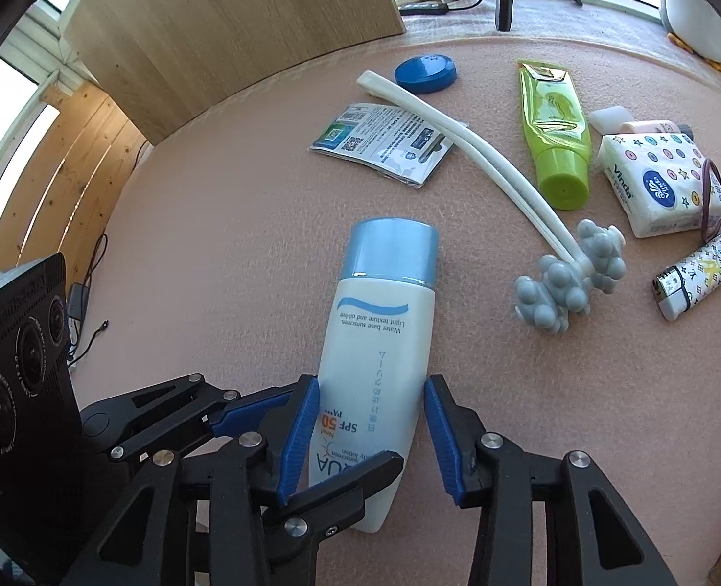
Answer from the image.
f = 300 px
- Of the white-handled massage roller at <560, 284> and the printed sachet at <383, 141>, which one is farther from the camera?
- the printed sachet
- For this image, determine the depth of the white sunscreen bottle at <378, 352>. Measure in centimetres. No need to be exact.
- 12 centimetres
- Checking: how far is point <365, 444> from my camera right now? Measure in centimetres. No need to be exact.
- 11 centimetres
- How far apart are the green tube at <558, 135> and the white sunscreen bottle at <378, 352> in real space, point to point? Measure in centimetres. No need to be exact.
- 15 centimetres
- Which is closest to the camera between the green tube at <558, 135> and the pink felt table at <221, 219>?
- the green tube
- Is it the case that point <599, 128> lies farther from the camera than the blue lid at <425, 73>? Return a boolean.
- false
